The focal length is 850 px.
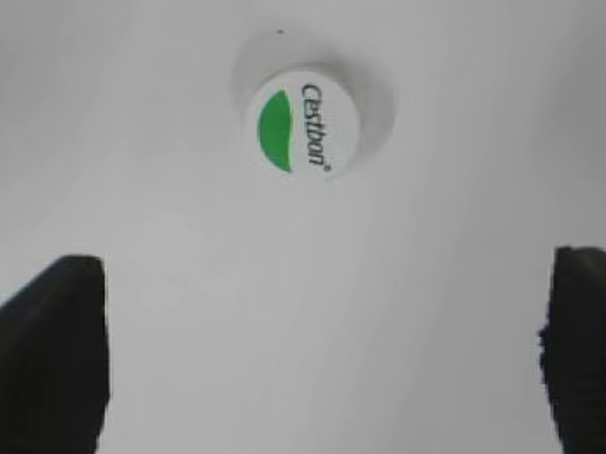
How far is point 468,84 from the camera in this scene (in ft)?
0.72

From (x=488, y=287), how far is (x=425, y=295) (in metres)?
0.02

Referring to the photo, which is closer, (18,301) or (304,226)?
(18,301)

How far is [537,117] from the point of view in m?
0.22

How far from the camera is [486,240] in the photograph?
23.0 centimetres

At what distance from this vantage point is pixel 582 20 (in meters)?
0.21

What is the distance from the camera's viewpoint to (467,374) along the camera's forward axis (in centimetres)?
24.1

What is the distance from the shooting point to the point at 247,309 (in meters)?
0.24

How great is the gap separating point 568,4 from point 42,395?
0.17 metres

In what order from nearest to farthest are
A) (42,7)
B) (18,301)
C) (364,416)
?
(18,301) → (42,7) → (364,416)

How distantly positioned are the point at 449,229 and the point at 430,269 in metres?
0.01

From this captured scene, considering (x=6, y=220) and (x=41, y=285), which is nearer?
(x=41, y=285)

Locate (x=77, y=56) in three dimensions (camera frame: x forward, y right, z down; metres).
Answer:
(0.218, -0.057, -0.043)

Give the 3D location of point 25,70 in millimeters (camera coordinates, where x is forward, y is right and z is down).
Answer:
(220, -71, -40)

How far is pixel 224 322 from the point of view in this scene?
238 mm

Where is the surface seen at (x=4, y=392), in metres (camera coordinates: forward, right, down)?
(0.090, -0.030, 0.016)

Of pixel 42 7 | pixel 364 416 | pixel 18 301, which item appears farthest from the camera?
pixel 364 416

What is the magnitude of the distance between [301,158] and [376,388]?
2.82 inches

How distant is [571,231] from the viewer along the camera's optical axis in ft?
0.75

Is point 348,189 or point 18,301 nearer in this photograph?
point 18,301

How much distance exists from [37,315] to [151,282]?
134 mm

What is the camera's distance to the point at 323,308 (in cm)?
23.6

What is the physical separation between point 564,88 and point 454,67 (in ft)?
0.10
